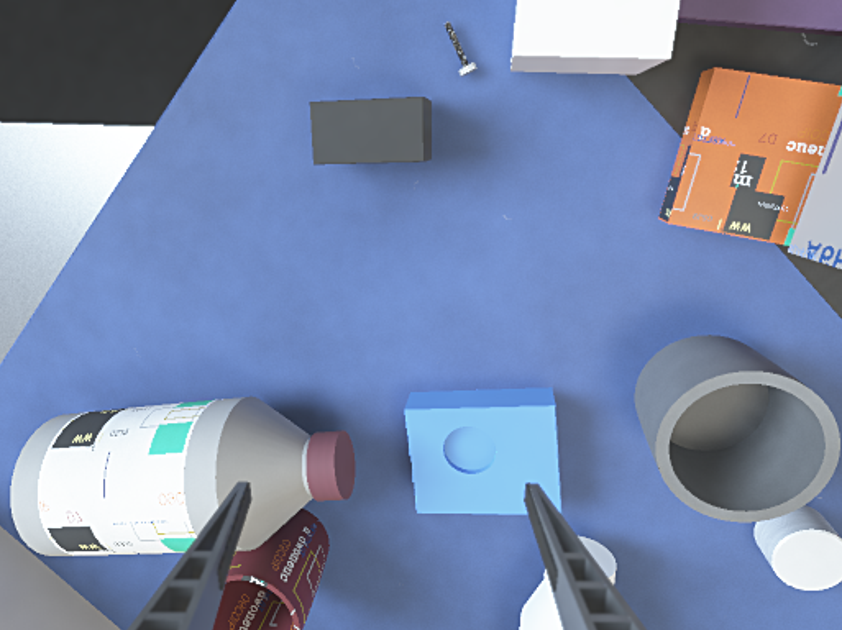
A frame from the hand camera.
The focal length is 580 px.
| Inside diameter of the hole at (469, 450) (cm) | 2.4 |
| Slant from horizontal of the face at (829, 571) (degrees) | 0 |
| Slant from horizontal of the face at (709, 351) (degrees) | 87 |
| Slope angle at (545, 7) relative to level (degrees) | 0 |
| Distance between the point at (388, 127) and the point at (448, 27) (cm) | 5.0 |
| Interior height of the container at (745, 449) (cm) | 4.2 |
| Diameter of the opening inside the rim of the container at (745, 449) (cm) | 5.2 |
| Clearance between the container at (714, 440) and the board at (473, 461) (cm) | 3.5 |
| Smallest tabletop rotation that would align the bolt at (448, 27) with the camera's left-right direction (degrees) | 65 |
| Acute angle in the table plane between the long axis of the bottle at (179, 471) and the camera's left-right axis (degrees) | 9 |
